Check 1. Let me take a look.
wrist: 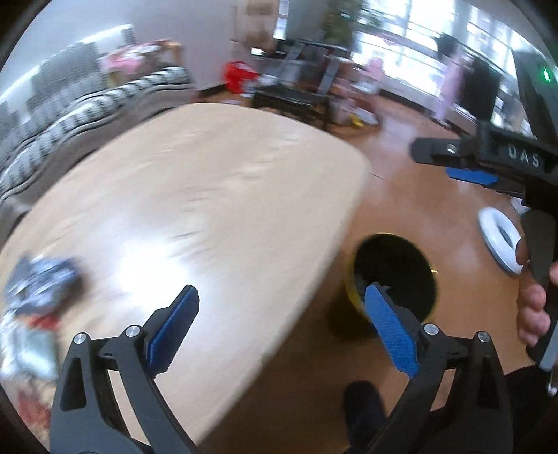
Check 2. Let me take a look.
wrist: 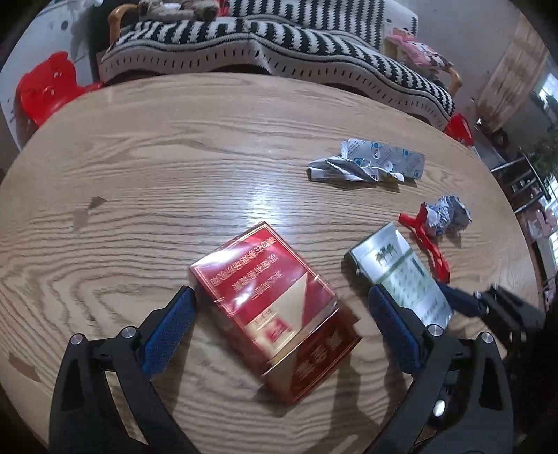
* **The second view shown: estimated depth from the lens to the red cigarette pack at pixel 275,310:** 10.2 cm
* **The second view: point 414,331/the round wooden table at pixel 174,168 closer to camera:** Point 414,331
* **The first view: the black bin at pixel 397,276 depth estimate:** 52.3 cm
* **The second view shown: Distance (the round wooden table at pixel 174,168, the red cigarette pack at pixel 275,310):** 14.5 cm
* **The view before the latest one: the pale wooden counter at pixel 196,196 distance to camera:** 25.4 cm
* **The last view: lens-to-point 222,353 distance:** 10.6 cm
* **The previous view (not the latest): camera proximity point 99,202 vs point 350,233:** Point 99,202
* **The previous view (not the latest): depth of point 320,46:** 98.8 cm
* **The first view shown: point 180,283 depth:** 18.2 cm
